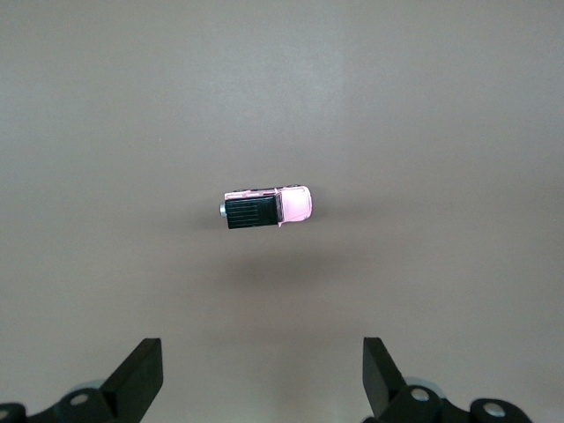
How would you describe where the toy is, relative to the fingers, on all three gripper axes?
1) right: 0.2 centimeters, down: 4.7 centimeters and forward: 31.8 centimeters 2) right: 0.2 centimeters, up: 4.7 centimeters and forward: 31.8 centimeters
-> 2)
